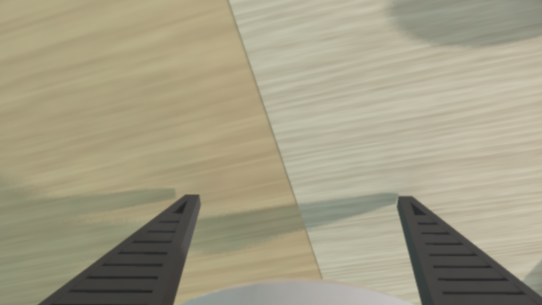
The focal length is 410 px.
<question>By how much should the gripper move forward to bring its tips level with the spot at pixel x=230, y=257?</question>
<answer>~0.2 inches</answer>
<question>Say whether the spot at pixel x=15, y=235 is less than 3.1 inches from the pincer tips.</question>
<answer>no</answer>
<question>Shift the hand to face the spot at pixel x=230, y=257: how much over and up or down?</question>
<answer>1.0 inches left, 1.3 inches down</answer>
